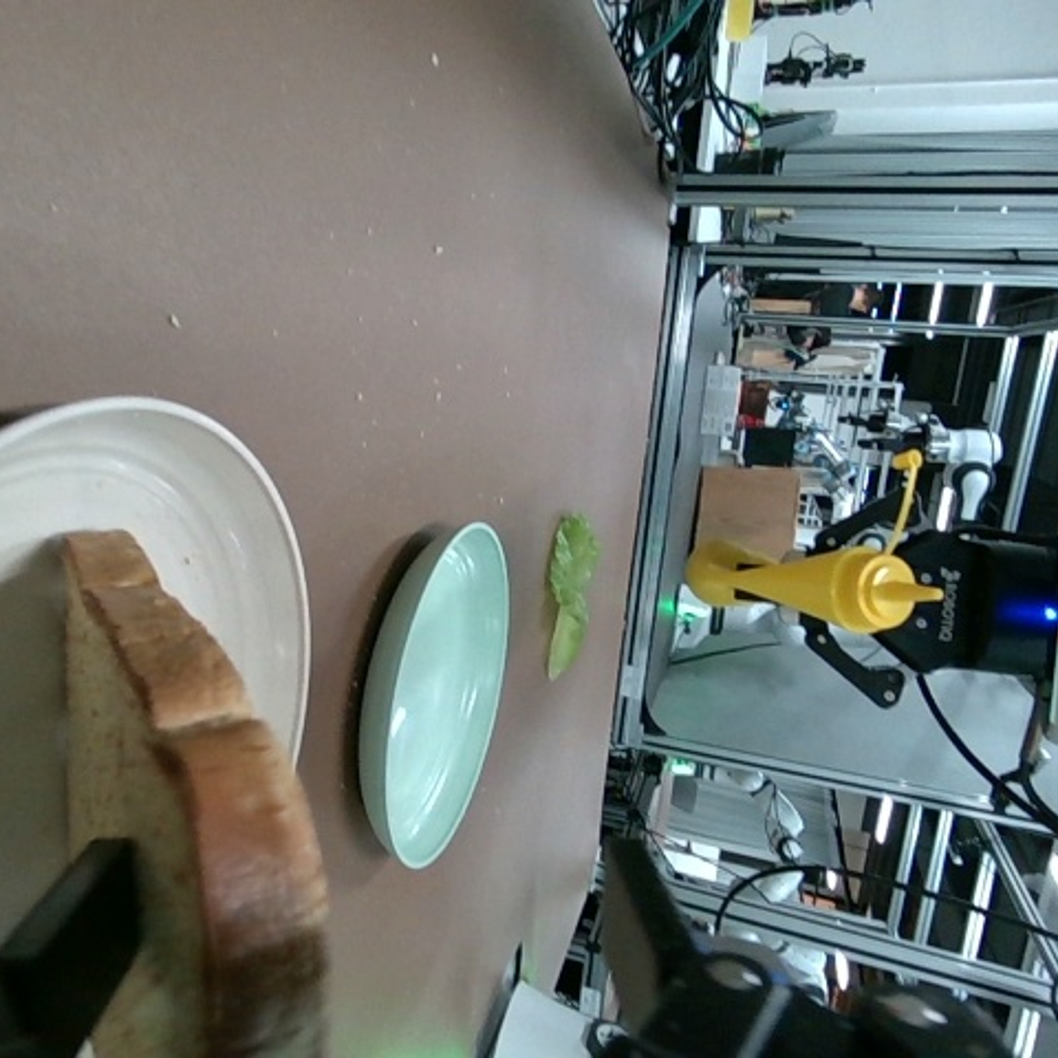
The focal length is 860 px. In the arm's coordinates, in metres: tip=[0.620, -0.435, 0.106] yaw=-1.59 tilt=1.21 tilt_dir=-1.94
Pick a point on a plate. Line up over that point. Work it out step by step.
Plate: at (188, 474)
Where the gripper would land: (84, 777)
Offset right in the picture ≈ 0.083 m
Offset up in the picture ≈ 0.041 m
Picture right, in the arm's axes = (cos(yaw), sin(yaw)) = (cos(-1.59), sin(-1.59)) = (-0.019, -1.000)
Picture up, in the arm's axes = (-sin(yaw), cos(yaw)) = (1.000, -0.019)
Move = offset right * picture right + offset up * picture up = 0.083 * (-0.019, -1.000) + 0.041 * (1.000, -0.019) = (0.039, -0.084) m
Target = tip + move = (0.620, -0.435) + (0.039, -0.084) = (0.659, -0.519) m
Length of the move = sqrt(0.039^2 + (-0.084)^2) = 0.093 m
Lined up before moving (within 0.02 m)? 0.093 >= 0.02, so no
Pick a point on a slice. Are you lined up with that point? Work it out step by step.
Slice: at (188, 818)
Where the gripper would land: (84, 777)
Offset right in the picture ≈ -0.035 m, ignoring height (the point only appears right of the landing spot because of the viewpoint)
Offset up in the picture ≈ 0.035 m, ignoring height (the point only appears below the landing spot because of the viewpoint)
Picture right, in the arm's axes = (cos(yaw), sin(yaw)) = (cos(-1.59), sin(-1.59)) = (-0.019, -1.000)
Picture up, in the arm's axes = (-sin(yaw), cos(yaw)) = (1.000, -0.019)
Move = offset right * picture right + offset up * picture up = -0.035 * (-0.019, -1.000) + 0.035 * (1.000, -0.019) = (0.036, 0.034) m
Target = tip + move = (0.620, -0.435) + (0.036, 0.034) = (0.656, -0.401) m
Length of the move = sqrt(0.036^2 + 0.034^2) = 0.050 m
Lined up (within 0.02 m)? 0.050 >= 0.02, so no
